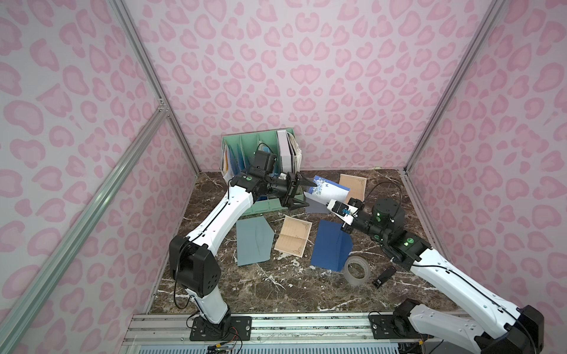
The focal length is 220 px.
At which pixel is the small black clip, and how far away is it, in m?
(384, 278), 0.830 m
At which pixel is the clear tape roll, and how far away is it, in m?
(356, 270), 0.879 m
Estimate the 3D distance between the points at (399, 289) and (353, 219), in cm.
42.5
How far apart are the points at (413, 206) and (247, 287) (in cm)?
85.6
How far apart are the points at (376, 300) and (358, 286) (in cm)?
7.6
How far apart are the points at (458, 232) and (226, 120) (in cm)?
113.1
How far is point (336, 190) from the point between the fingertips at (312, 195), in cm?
8.2
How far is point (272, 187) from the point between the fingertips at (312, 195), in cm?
14.6
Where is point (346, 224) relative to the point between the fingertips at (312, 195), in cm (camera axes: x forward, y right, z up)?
-11.6, 8.4, -7.9
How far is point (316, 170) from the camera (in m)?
1.239
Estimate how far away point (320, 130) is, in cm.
109.1
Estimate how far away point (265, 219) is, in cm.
102.0
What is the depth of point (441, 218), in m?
1.020
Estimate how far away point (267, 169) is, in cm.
65.3
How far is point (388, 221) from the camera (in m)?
0.535
